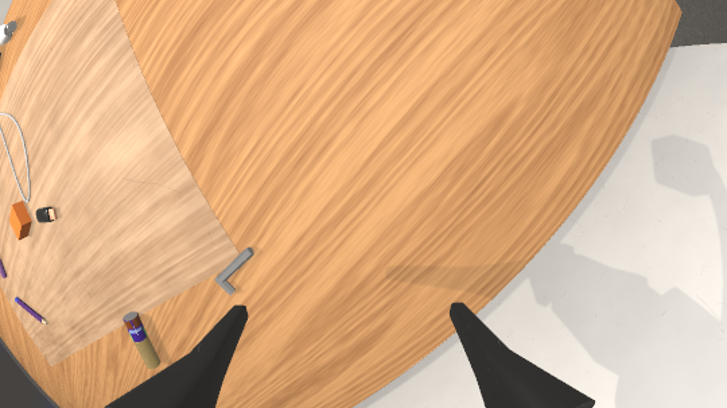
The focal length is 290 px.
**Is the surface at <238, 175> beyond where the jaws end up after a 3 inches advance along their pointing direction?**
nope

**How far into the scene is the battery, counting from the camera? Report lengths in inches. Roughly is fine. Say it as you would aloud.**
nine inches

**I need the approach-axis distance from the fingertips to the USB stick. Report lengths in inches. Roughly is fine. Say it as you would aloud.**
three inches

**If I'm the end effector, what's the offset to the block @ <23, 222> from my fingertips? Report lengths in inches. Roughly is fine. Say it as you would aloud.**
left sixteen inches, then up one inch, then forward three inches

**Does the TCP fall short of the surface at <267, 217> after 6 inches along its heading?**
nope

**What is the remaining forward travel for the fingers to reach the hex key? Report lengths in inches. Roughly is fine. Say it as you would aloud.**
two inches

**What lateral offset do the fingertips have to make up to be aligned with the USB stick? Report lengths in inches. Roughly is fine. Say it as you would aloud.**
left thirteen inches

